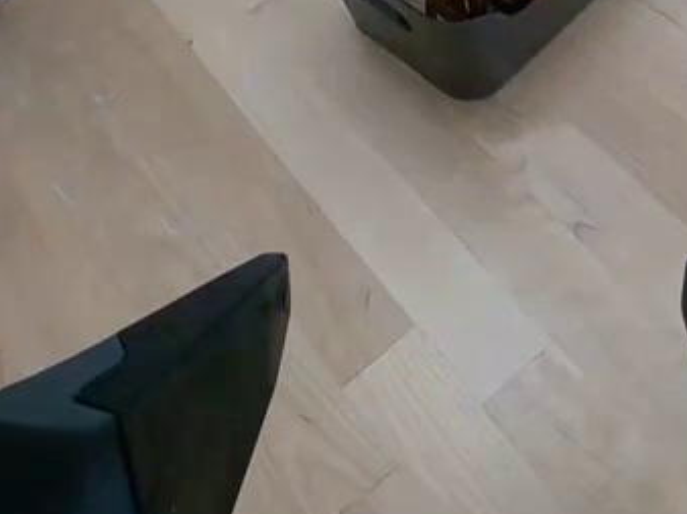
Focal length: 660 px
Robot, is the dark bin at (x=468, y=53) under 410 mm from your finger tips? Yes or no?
yes
